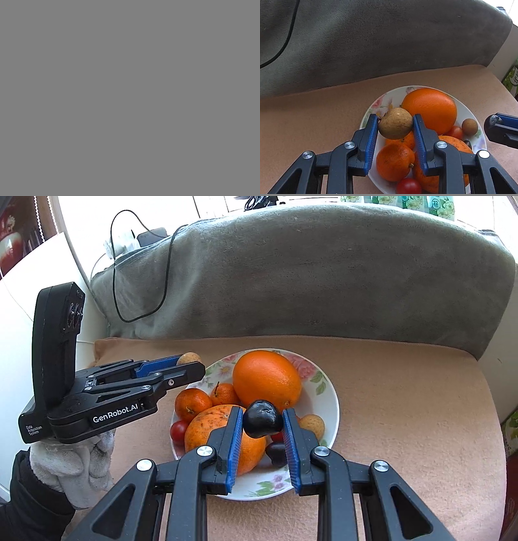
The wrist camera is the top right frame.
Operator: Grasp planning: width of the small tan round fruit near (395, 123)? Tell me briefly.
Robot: 1.1 inches, roughly.
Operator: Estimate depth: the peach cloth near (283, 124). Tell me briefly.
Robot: Somewhere near 5.9 inches.
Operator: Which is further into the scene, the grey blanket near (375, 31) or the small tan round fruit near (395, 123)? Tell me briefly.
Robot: the grey blanket
